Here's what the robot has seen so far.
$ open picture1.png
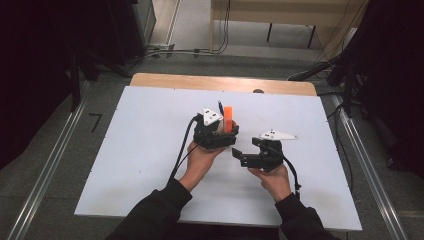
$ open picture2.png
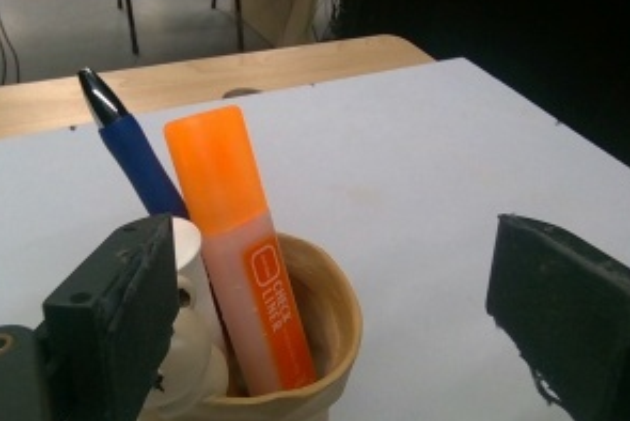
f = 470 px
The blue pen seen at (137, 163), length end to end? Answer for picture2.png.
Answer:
~1.9 inches
